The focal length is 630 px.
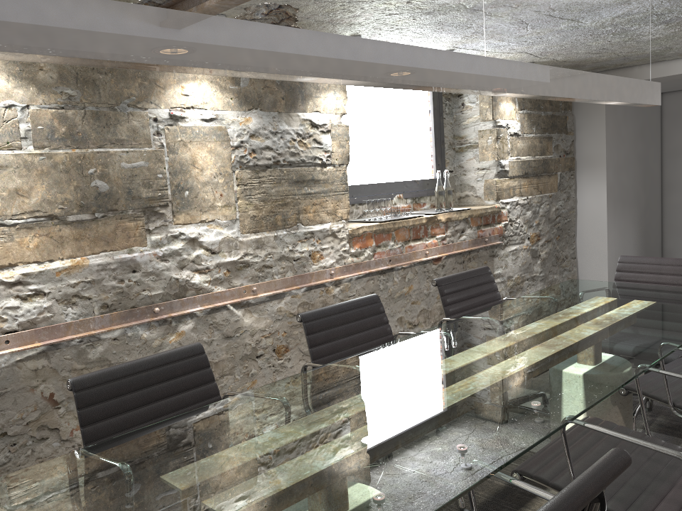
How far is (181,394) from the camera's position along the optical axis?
2.09 metres

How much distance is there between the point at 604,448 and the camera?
2026mm

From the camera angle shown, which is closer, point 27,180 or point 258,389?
point 258,389

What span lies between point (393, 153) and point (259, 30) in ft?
10.8

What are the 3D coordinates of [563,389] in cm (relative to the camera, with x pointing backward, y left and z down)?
(-188, -66, 40)

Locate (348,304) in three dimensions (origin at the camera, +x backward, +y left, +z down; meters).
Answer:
(-2.74, -0.03, 0.21)

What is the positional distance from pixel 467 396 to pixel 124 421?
1043 mm

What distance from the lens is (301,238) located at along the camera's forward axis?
3547 mm

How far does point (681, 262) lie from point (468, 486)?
98.2 inches

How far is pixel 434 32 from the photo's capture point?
3.54 meters

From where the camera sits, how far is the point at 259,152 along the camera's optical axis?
10.8ft

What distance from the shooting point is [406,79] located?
5.85ft

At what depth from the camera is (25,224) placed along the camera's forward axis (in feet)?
8.30

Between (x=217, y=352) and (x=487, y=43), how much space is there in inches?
99.6

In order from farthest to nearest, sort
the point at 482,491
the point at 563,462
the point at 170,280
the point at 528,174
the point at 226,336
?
the point at 528,174 > the point at 226,336 > the point at 170,280 > the point at 482,491 > the point at 563,462

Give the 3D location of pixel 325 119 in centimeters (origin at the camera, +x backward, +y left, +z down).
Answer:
(-362, 9, -78)

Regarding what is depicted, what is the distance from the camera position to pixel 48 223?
102 inches

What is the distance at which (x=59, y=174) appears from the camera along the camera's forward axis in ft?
8.54

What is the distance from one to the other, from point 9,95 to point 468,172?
3.51 metres

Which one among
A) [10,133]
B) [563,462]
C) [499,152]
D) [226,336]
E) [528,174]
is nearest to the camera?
[563,462]

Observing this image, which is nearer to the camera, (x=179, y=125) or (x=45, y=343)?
(x=45, y=343)

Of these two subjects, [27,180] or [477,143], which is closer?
[27,180]

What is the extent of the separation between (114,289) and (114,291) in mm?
10
